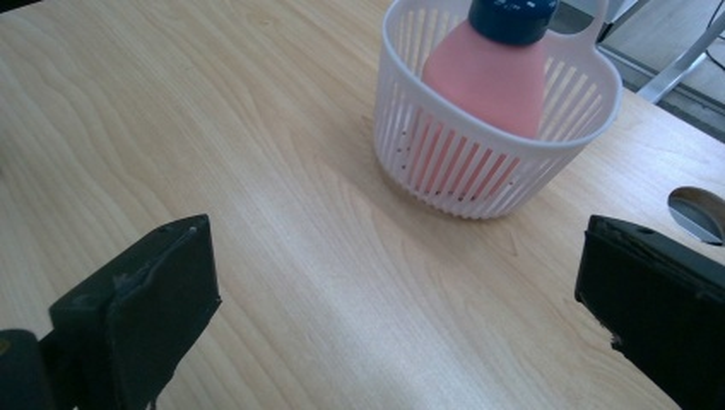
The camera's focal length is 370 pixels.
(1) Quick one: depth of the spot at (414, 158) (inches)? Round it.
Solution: Approx. 9 in.
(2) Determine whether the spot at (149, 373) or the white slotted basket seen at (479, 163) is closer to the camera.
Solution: The spot at (149, 373).
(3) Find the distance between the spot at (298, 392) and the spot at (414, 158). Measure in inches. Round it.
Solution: Approx. 6 in.
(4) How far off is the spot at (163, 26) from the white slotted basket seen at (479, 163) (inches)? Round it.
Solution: Approx. 13 in.
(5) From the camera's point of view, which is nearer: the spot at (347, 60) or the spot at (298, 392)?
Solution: The spot at (298, 392).
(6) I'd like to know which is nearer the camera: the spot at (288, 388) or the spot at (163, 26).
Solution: The spot at (288, 388).
